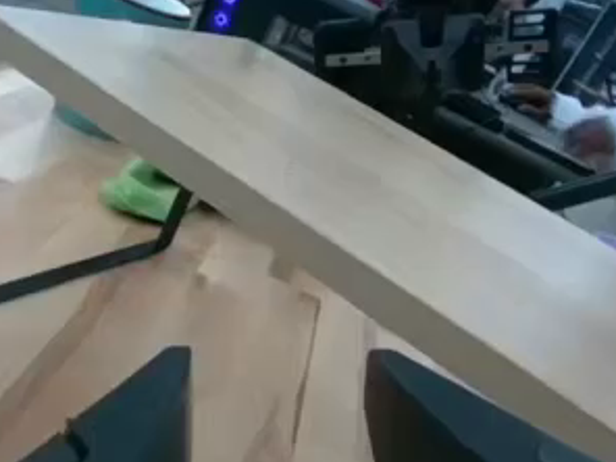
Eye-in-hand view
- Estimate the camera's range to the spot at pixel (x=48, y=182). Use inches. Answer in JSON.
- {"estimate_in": 18.3}
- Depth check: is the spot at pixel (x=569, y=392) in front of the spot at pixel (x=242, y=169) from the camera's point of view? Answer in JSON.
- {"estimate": true}
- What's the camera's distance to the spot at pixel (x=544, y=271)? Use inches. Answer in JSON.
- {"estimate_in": 9.7}
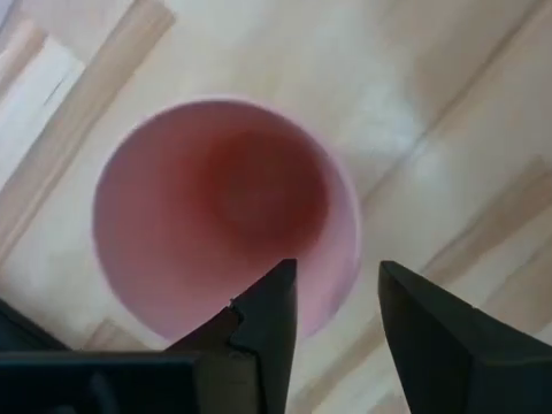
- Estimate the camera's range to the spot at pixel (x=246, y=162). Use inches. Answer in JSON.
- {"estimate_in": 8.0}
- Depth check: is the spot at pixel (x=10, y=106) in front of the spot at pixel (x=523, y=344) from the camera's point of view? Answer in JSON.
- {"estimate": false}
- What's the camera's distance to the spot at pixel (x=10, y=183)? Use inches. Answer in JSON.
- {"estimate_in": 8.9}
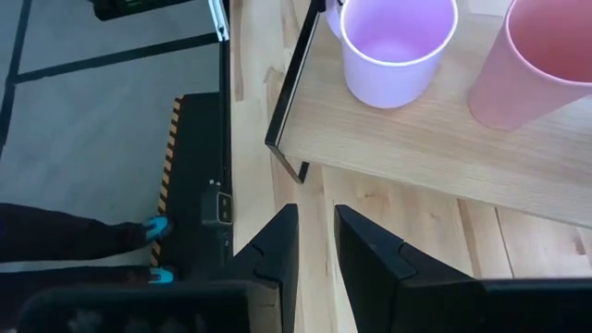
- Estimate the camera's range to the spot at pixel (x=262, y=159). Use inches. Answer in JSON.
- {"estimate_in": 18.6}
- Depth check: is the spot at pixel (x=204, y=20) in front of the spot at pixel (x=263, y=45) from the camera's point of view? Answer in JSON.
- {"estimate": false}
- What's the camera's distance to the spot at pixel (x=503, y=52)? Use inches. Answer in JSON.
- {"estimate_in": 7.8}
